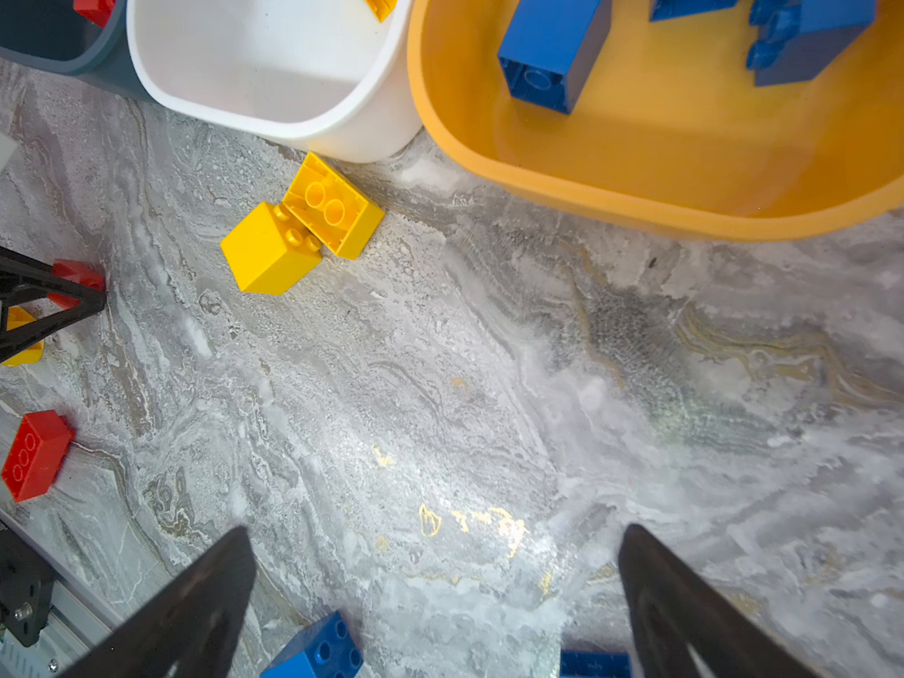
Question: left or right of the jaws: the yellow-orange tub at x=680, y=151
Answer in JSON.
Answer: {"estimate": "right"}

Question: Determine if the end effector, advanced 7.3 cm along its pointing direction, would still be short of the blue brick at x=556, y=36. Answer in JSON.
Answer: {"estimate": true}

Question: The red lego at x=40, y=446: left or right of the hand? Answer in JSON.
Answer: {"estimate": "left"}

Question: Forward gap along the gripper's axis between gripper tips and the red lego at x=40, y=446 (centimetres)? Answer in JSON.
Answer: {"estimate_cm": 17.1}

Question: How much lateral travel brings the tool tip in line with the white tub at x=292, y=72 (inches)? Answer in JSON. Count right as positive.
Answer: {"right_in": -3.3}

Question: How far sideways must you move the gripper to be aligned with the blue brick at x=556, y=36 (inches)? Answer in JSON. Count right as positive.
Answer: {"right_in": 2.0}

